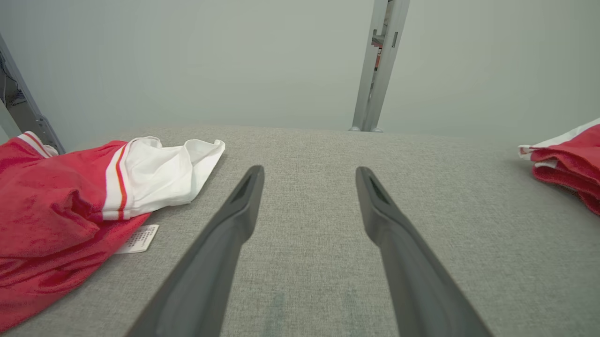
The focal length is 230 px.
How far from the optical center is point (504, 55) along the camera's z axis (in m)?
0.574

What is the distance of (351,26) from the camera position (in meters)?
0.547

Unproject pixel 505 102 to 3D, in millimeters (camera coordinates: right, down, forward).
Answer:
(599, -173, 646)

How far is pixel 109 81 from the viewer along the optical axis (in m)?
0.617

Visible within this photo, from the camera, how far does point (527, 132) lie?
698mm

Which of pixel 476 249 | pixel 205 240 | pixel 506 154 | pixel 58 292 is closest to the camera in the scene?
pixel 205 240

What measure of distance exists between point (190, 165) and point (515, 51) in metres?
0.808

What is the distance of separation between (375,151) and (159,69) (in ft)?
1.979

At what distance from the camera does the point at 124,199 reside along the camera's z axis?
181 millimetres

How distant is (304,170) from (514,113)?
769 millimetres

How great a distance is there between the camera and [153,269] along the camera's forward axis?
0.540ft

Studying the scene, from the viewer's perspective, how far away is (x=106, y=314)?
0.140 m

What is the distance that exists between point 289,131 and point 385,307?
0.910 feet

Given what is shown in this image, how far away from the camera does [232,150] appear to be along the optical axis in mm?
303

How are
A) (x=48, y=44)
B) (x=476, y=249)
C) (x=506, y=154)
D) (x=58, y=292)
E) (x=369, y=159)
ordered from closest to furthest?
(x=58, y=292) → (x=476, y=249) → (x=369, y=159) → (x=506, y=154) → (x=48, y=44)

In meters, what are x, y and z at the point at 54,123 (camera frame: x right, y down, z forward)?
(-0.785, -0.120, 0.691)

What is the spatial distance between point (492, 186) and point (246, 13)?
0.582 m

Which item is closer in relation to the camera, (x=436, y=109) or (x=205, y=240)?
(x=205, y=240)

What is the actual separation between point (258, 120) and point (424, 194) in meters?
0.534

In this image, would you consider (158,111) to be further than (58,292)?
Yes

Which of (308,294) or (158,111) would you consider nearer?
(308,294)

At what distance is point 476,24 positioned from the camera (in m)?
0.537

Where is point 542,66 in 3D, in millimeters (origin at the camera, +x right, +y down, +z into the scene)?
(660, -259, 585)
